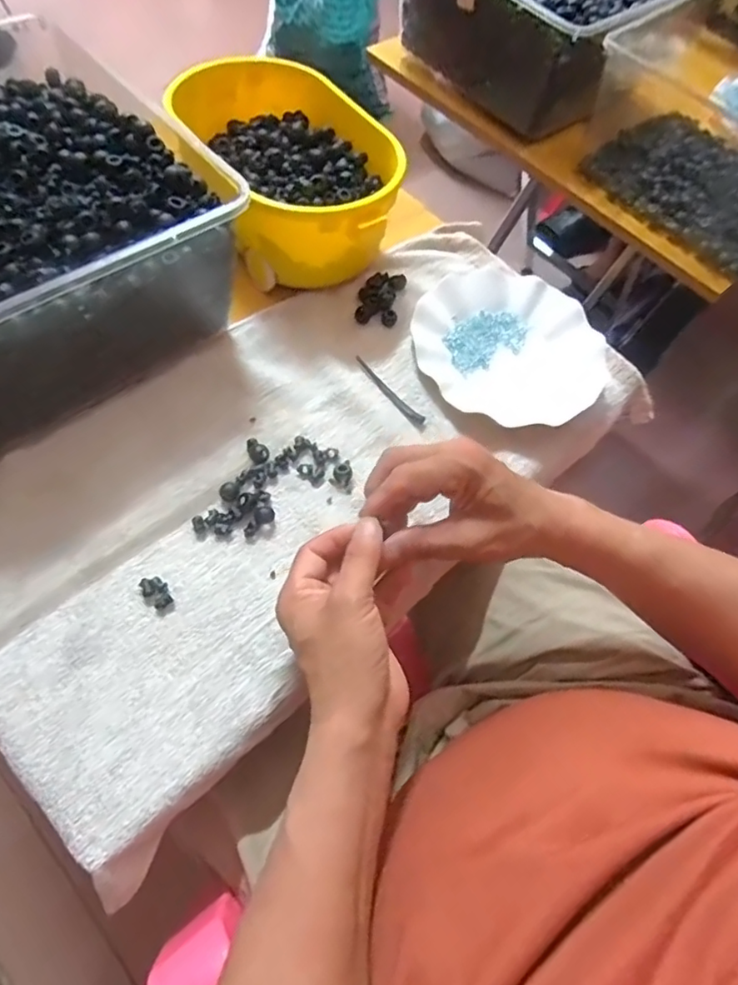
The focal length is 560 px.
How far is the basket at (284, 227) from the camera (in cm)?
55.5
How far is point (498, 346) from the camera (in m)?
0.527
